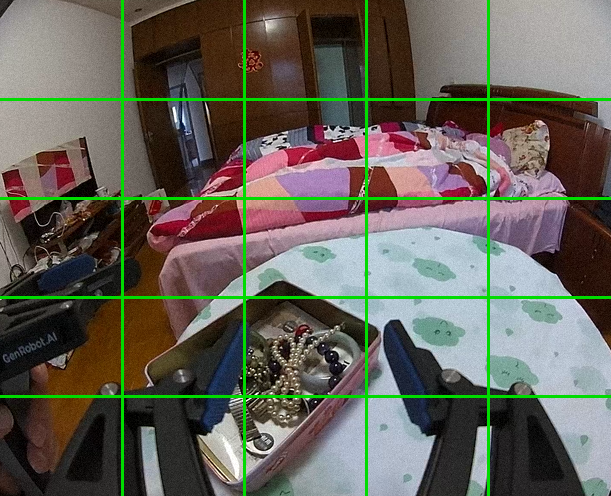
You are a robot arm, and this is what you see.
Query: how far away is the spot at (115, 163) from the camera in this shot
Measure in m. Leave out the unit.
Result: 2.12
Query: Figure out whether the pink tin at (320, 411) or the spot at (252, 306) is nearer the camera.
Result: pink tin at (320, 411)
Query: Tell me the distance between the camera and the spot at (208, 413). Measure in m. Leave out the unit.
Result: 0.07
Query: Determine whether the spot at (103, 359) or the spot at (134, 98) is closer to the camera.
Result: spot at (103, 359)
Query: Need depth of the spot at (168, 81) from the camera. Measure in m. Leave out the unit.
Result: 3.21
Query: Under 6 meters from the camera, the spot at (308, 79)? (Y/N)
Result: Y
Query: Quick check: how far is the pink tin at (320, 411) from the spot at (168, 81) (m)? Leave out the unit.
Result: 4.73
